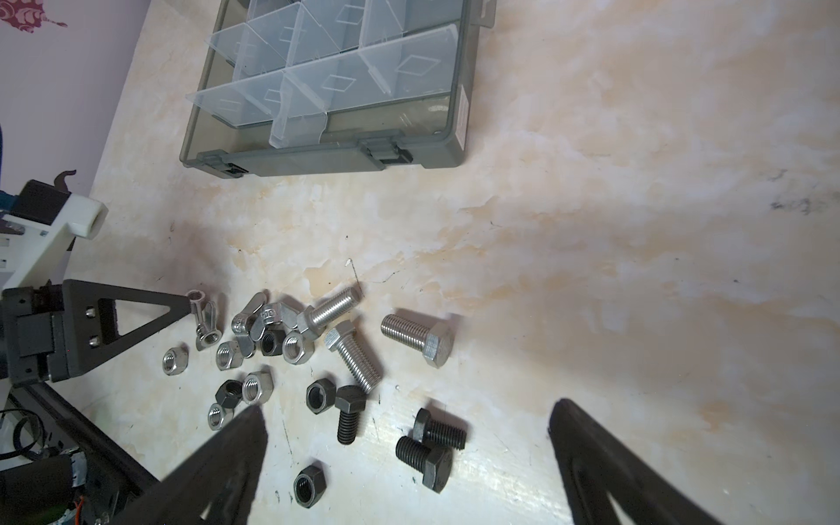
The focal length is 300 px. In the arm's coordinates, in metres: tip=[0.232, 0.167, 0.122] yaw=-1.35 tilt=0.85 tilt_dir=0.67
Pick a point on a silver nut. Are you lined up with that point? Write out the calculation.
Silver nut: pixel (176, 356)
Where the gripper would land if it went straight down: (482, 376)
Gap right in the image ≈ -0.316 m
Gap up in the image ≈ 0.005 m
Image right, in the arm's axes = (cos(yaw), sin(yaw)) = (cos(-1.35), sin(-1.35)) = (0.219, -0.976)
Image up, in the arm's axes = (-sin(yaw), cos(yaw)) = (0.976, 0.219)
Move = gap right × image right + gap up × image up = -0.316 × (0.219, -0.976) + 0.005 × (0.976, 0.219) = (-0.064, 0.310) m
Goal = tip + move = (0.232, 0.167) + (-0.064, 0.310) = (0.168, 0.477) m
Length of the move = √((-0.064)² + 0.310²) = 0.317 m
Lined up (within 0.02 m)? 0.317 ≥ 0.02, so no
